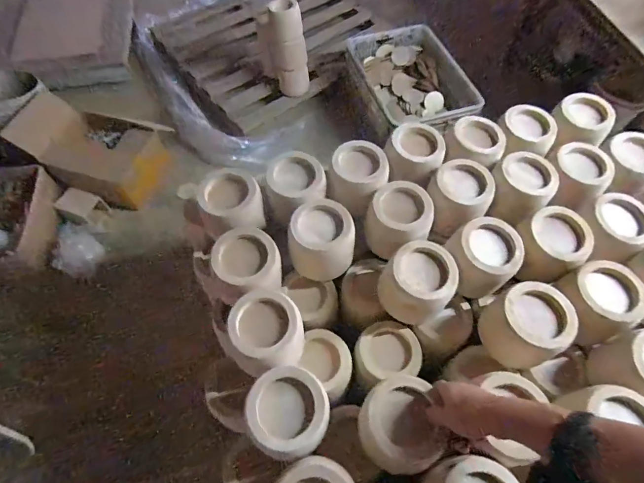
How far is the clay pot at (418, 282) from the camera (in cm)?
77.7
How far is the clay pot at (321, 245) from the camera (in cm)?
81.4
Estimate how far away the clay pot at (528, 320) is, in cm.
70.6
